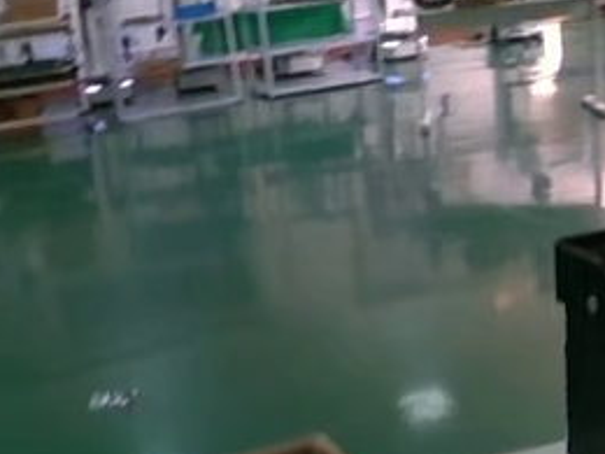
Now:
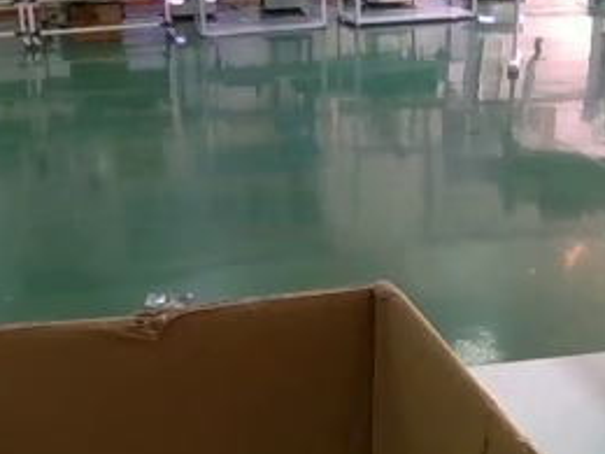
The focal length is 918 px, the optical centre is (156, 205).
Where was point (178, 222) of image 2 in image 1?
[115, 313]
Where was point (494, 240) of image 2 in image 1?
[427, 300]
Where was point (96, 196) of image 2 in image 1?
[30, 295]
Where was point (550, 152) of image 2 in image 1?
[469, 205]
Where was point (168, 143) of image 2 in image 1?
[98, 232]
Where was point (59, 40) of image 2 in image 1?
out of view
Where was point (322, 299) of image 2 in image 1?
out of view
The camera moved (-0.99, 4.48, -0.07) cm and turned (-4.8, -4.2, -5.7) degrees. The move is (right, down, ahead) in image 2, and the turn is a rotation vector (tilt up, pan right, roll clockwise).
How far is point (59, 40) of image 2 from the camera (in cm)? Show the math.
In image 1: out of view, so can't triangulate
Estimated depth ~ 677.5 cm
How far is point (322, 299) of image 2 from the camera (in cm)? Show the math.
In image 1: out of view, so can't triangulate
Estimated depth ~ 41.8 cm
